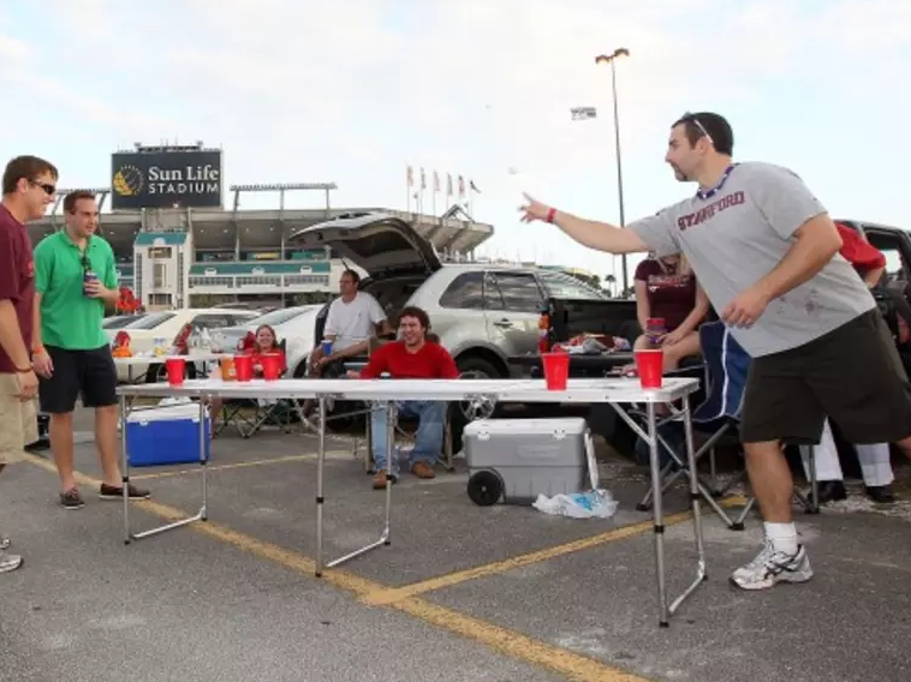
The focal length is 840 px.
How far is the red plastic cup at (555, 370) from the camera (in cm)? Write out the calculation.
Opposite edges: (555, 350), (555, 391)
Physical span ≈ 16.2 cm
Apparent span = 391 - 350 = 41 px
Distance = focal length · physical span / apparent span = 840 · 16.2 / 41 = 331.9 cm
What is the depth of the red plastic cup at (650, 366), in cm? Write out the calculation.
Opposite edges: (648, 349), (648, 389)
Physical span ≈ 15.5 cm
Apparent span = 389 - 349 = 40 px
Distance = focal length · physical span / apparent span = 840 · 15.5 / 40 = 325.5 cm
